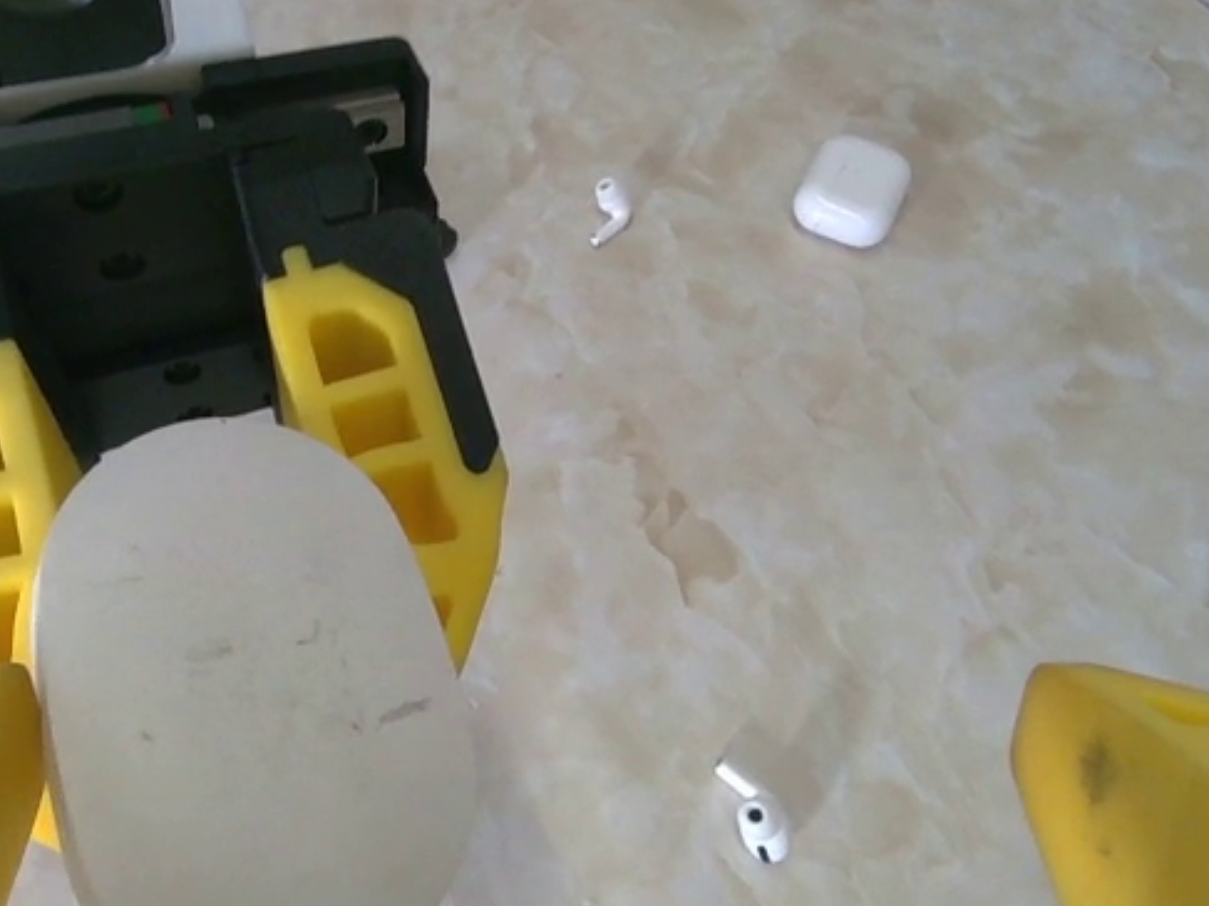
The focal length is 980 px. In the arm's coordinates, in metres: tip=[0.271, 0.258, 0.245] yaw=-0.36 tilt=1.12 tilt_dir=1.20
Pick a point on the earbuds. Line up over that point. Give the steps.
Earbuds: pixel (609, 209)
Going straight down, the gripper lands: below the picture
Offset right in the picture ≈ 0.040 m
Offset up in the picture ≈ 0.296 m
Picture right, in the arm's axes = (cos(yaw), sin(yaw)) = (cos(-0.36), sin(-0.36)) = (0.936, -0.352)
Picture up, in the arm's axes = (-sin(yaw), cos(yaw)) = (0.352, 0.936)
Move = offset right × picture right + offset up × picture up = 0.040 × (0.936, -0.352) + 0.296 × (0.352, 0.936) = (0.142, 0.263) m
New position = tip + move = (0.271, 0.258) + (0.142, 0.263) = (0.413, 0.521) m
Length of the move = √(0.142² + 0.263²) = 0.299 m
Already lined up (within 0.02 m)? 0.299 ≥ 0.02, so no
